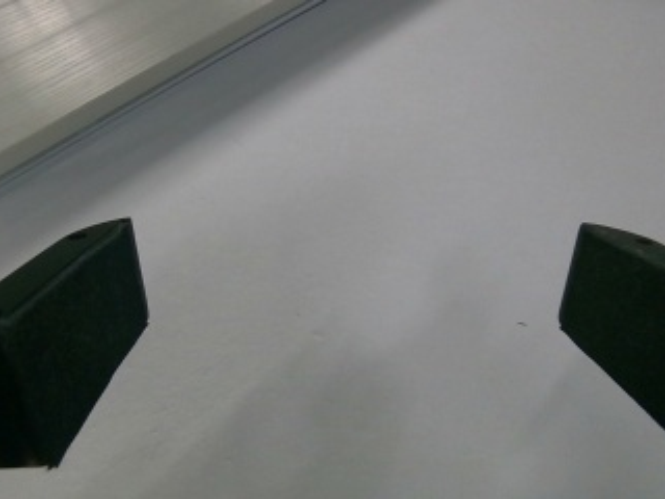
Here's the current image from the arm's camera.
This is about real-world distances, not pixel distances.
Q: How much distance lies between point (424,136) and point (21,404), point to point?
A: 17.1 cm
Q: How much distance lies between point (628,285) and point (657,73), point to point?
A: 18.6 cm
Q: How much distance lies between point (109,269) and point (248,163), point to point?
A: 11.6 cm
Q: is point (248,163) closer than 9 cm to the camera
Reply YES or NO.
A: NO
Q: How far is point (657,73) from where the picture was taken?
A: 21.0 cm
